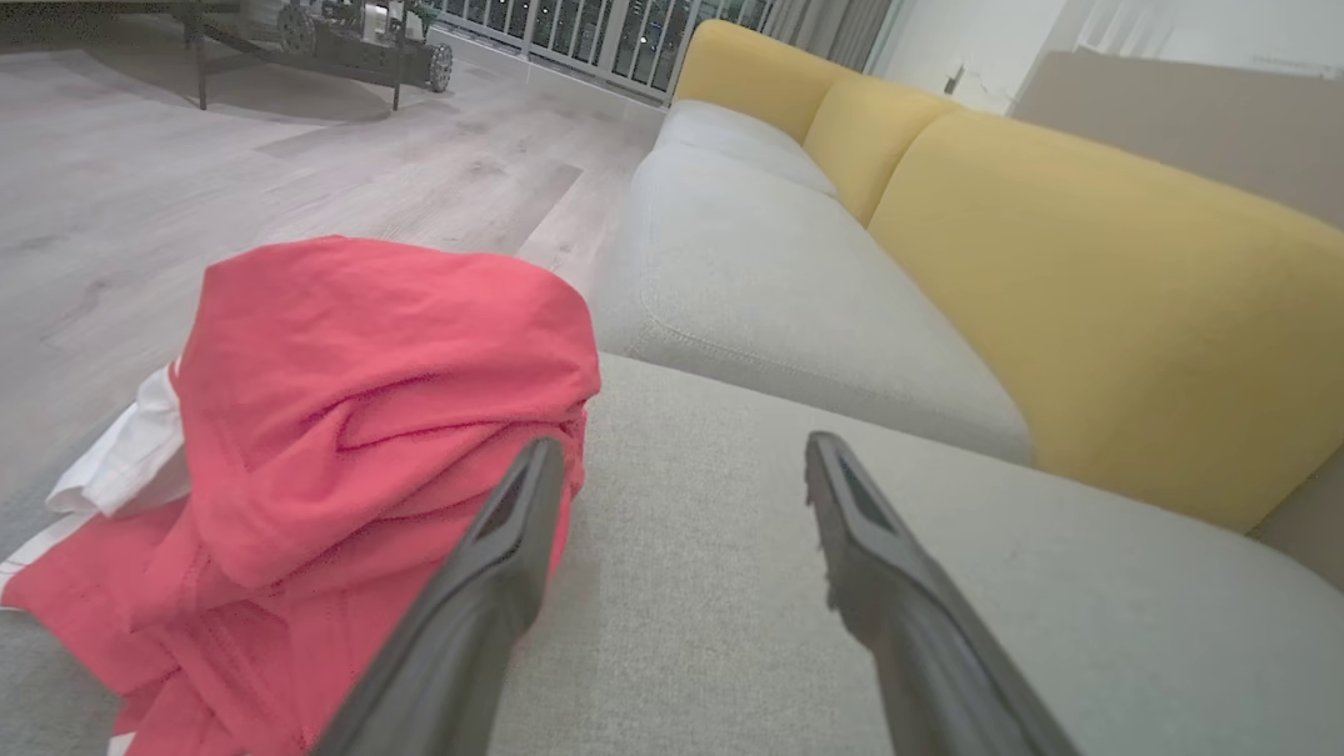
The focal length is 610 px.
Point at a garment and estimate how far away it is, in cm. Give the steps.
Position in the image: (369, 375)
Edges: (80, 661), (557, 276)
Size in pixels = √((557 - 80)² + (661 - 276)²) = 613 px
Physical size ≈ 19.7 cm
Distance from the camera = focal length · physical size / size in pixels = 610 · 19.7 / 613 = 19.6 cm
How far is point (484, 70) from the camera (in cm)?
350.1
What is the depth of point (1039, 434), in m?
0.814
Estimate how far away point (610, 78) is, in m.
3.729
